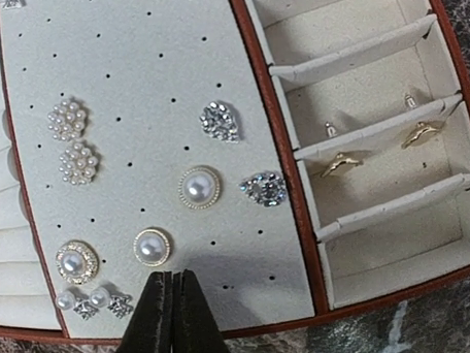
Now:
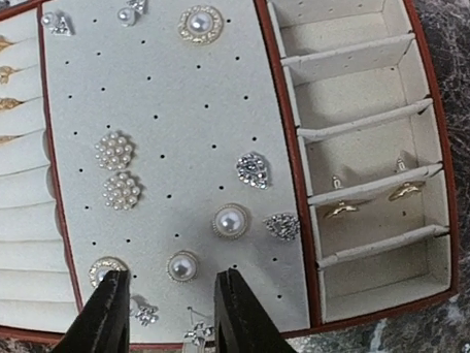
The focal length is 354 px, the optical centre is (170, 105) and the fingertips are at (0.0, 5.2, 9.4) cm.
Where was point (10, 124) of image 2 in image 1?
out of view
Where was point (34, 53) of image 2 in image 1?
out of view
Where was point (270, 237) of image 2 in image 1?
[251, 204]
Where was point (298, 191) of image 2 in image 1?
[280, 144]
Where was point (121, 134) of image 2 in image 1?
[73, 100]
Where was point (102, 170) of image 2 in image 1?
[59, 143]
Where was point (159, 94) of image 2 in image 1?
[109, 50]
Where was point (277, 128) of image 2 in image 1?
[245, 69]
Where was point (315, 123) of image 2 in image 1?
[294, 60]
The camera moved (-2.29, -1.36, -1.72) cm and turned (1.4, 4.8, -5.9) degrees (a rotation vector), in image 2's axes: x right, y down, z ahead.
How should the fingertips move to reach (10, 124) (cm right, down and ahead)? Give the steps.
Same point in image 1: out of view, so can't triangulate
Depth ≈ 14.3 cm
Right of the camera ≈ -7.0 cm
Down from the camera ≈ 0.8 cm
Offset = (right, down, depth) − fingertips = (-7.0, 0.8, 14.3) − (0.0, 5.2, 9.4) = (-7.0, -4.4, 4.9) cm
If I closed now, would that point be between the fingertips? no
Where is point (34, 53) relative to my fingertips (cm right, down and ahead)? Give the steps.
Same point in image 1: out of view, so can't triangulate
Depth ≈ 14.4 cm
Right of the camera ≈ -5.9 cm
Down from the camera ≈ -2.3 cm
Offset = (right, down, depth) − fingertips = (-5.9, -2.3, 14.4) − (0.0, 5.2, 9.4) = (-5.9, -7.5, 5.0) cm
If I closed now, would that point be between the fingertips? no
